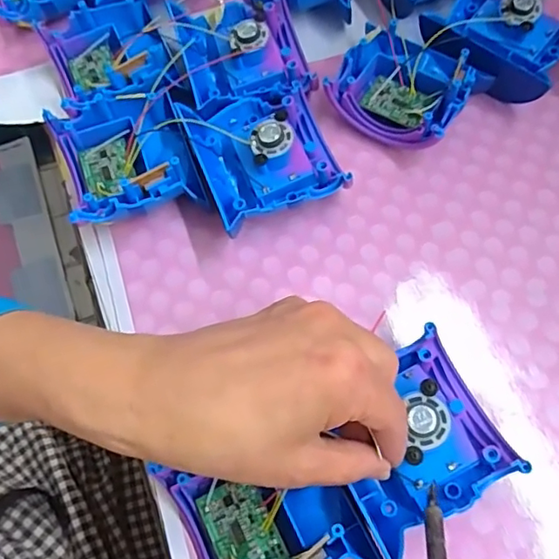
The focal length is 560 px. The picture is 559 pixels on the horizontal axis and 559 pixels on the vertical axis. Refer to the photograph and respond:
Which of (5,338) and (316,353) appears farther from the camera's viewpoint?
(5,338)

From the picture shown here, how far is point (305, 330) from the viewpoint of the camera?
0.696ft

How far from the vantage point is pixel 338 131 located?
1.258 feet

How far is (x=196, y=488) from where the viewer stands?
0.896 feet

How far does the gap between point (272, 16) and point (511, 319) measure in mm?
252

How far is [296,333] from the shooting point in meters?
0.212

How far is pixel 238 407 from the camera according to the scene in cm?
20.0

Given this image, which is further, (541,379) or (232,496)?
(541,379)

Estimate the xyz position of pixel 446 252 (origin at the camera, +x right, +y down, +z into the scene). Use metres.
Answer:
(0.102, -0.017, 0.342)

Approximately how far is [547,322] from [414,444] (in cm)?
12.4

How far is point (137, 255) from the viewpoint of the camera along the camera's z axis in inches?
13.41

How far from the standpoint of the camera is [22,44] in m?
0.411

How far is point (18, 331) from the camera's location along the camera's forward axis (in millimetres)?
235

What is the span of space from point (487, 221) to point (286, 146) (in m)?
0.135

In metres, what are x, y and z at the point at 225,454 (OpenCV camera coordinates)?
(-0.019, 0.063, 0.201)

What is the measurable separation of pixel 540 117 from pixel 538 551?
274mm

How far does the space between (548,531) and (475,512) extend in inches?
1.38

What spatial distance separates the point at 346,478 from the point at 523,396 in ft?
0.413

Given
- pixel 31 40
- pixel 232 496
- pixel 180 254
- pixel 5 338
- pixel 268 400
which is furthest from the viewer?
pixel 31 40

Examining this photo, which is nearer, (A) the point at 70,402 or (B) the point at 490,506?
(A) the point at 70,402

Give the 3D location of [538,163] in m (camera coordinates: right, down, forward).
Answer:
(0.169, -0.076, 0.363)

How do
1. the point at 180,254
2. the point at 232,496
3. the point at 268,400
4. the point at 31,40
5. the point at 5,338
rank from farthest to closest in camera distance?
the point at 31,40
the point at 180,254
the point at 232,496
the point at 5,338
the point at 268,400

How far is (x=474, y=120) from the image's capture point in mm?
383
